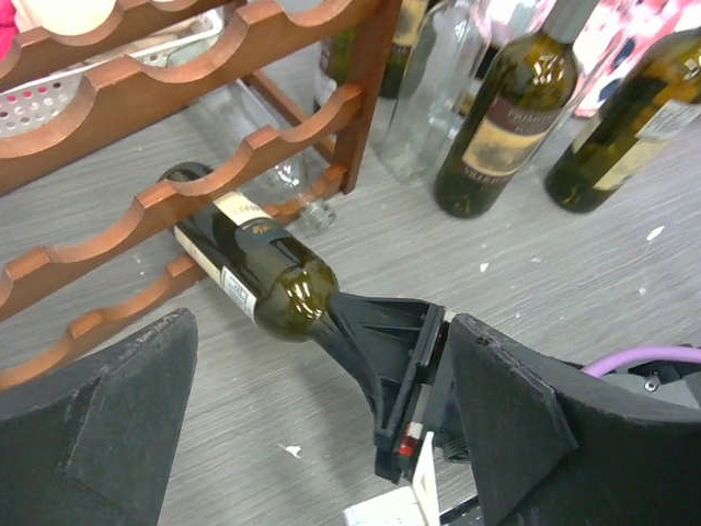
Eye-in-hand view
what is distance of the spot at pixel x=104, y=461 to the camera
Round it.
roughly 9 cm

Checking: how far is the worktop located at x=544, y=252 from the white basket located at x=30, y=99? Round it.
roughly 58 cm

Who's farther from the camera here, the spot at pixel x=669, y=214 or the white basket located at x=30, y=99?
the spot at pixel x=669, y=214

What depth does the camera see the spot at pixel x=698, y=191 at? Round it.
roughly 63 cm

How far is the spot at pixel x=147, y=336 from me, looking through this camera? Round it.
roughly 11 cm

